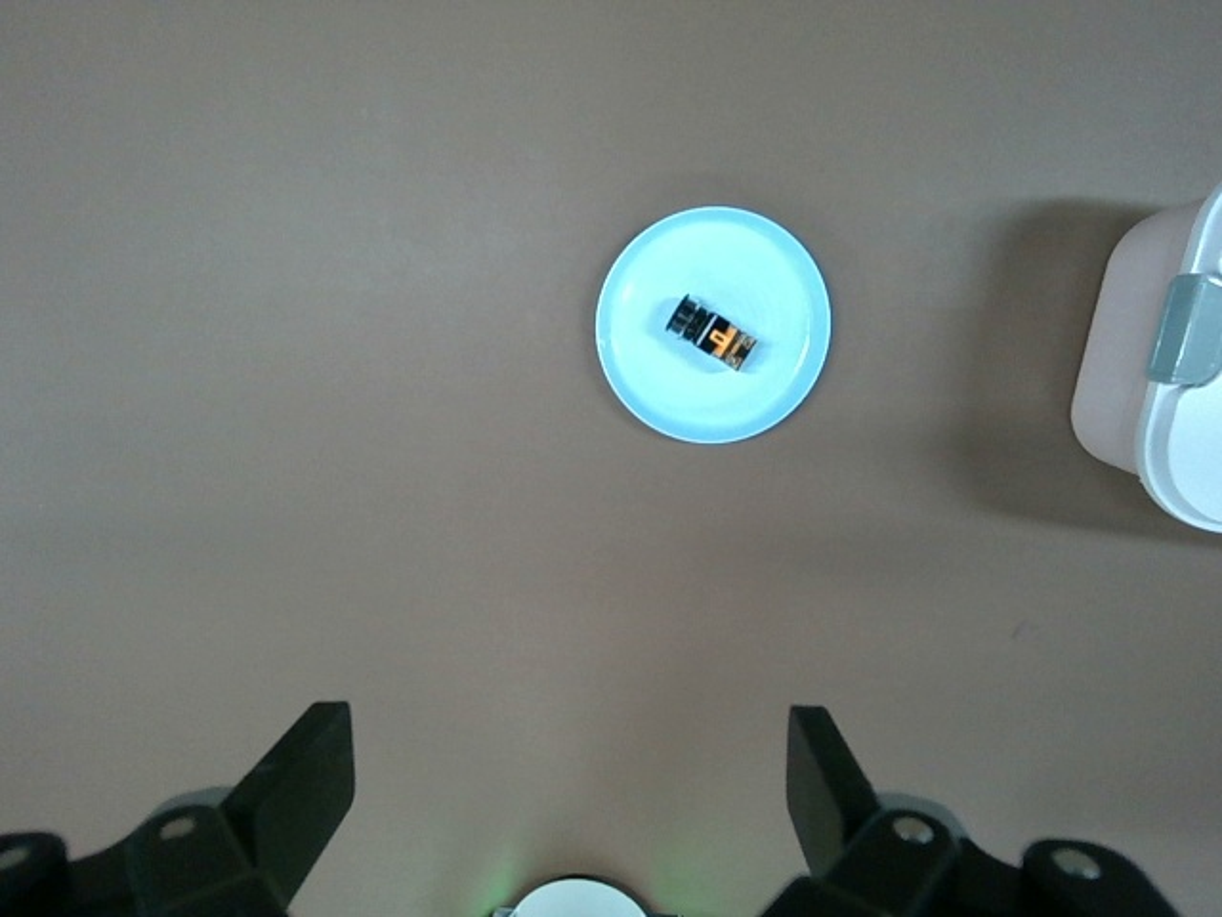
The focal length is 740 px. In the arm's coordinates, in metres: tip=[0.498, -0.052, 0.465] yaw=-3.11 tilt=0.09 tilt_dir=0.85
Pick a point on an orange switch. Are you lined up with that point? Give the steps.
Orange switch: pixel (713, 333)
Going straight down, the gripper lands at: (637, 456)
Offset right in the picture ~ 0.061 m
Offset up in the picture ~ 0.100 m
Picture right, in the arm's axes = (cos(yaw), sin(yaw)) = (cos(-3.11), sin(-3.11)) = (-1.000, -0.032)
Picture up, in the arm's axes = (-sin(yaw), cos(yaw)) = (0.032, -1.000)
Move = offset right * picture right + offset up * picture up = 0.061 * (-1.000, -0.032) + 0.100 * (0.032, -1.000) = (-0.058, -0.102) m
Goal = tip + move = (0.498, -0.052) + (-0.058, -0.102) = (0.440, -0.154) m
Length of the move = sqrt((-0.058)**2 + (-0.102)**2) = 0.117 m
Lined up (within 0.02 m)? 0.117 >= 0.02, so no
